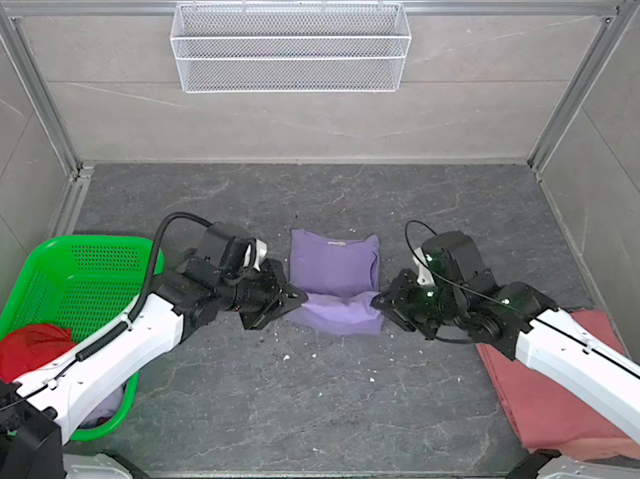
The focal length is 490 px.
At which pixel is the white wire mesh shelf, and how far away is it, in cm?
(376, 49), 90.3 cm
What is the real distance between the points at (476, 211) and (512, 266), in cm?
15.5
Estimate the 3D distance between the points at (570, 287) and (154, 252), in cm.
85.8
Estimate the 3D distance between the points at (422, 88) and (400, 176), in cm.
22.1
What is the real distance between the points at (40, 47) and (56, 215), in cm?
39.9
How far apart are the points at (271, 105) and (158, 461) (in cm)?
75.7
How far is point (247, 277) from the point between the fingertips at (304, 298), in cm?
13.1
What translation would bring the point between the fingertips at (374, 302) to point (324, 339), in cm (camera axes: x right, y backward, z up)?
-7.4, -12.2, -9.6
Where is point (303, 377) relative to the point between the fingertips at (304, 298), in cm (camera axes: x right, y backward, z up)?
0.3, -9.5, -16.2
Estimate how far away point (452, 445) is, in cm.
81.8
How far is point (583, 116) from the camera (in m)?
1.10
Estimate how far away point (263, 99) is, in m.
1.11
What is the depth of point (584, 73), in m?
1.04
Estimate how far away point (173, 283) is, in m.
0.60
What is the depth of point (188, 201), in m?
1.16
